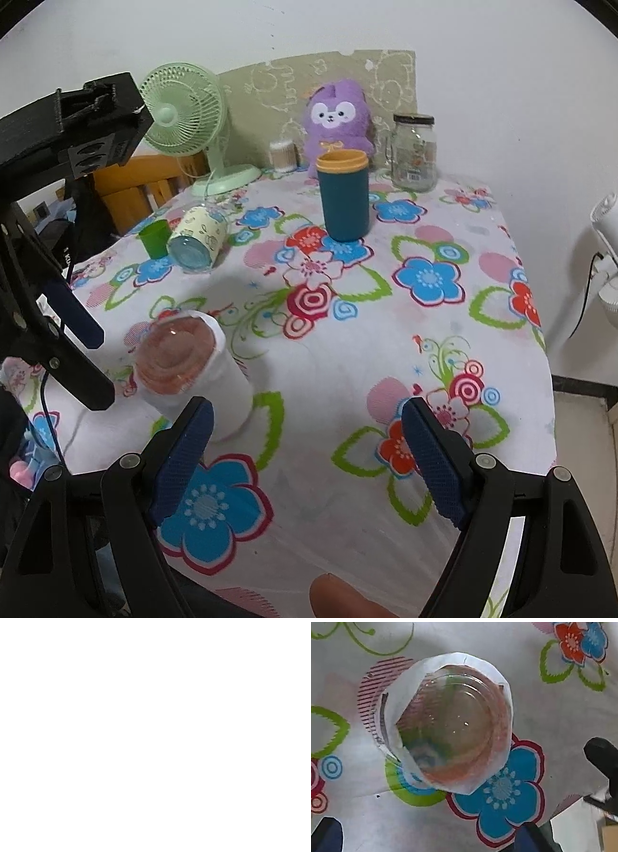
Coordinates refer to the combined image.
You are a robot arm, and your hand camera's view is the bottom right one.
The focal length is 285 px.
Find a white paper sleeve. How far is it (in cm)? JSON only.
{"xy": [450, 728], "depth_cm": 13.0}
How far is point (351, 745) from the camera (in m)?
0.191
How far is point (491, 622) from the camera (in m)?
0.197
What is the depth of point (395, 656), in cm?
18.8
